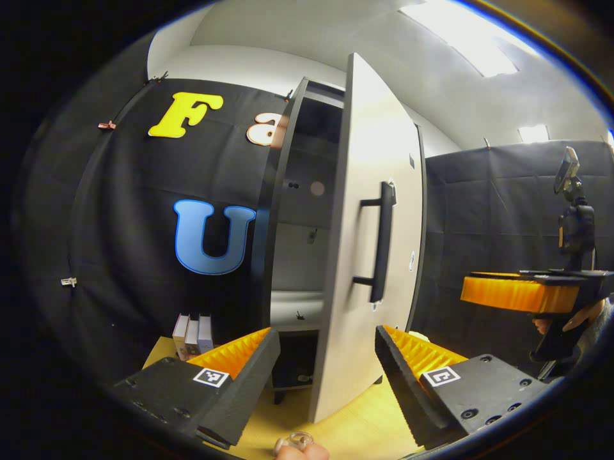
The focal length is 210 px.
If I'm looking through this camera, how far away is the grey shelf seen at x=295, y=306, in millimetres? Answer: 495
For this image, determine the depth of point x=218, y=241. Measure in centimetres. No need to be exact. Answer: 74
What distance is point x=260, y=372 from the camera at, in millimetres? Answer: 95
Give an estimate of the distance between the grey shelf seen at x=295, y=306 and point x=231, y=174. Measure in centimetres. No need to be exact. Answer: 63
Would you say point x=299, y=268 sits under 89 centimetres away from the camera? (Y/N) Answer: Y.
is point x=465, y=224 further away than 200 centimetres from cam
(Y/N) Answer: N.
